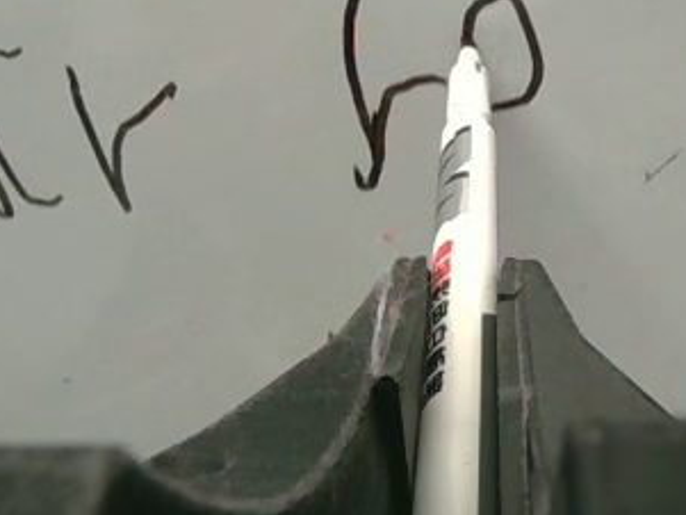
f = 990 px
<question>Is it the marker seen at (463, 178) or point (682, 219) that's farther from the camera?</question>
<answer>Point (682, 219).</answer>
<question>6.3in — is point (409, 192) closer than that to the camera?</question>
<answer>No.</answer>
<question>does point (308, 242) sit further than 20in away from the lens</question>
<answer>No.</answer>
<question>Based on this photo, what's the distance between point (664, 206) and the marker seen at (463, 178)?</question>
<answer>About 2.6in.</answer>
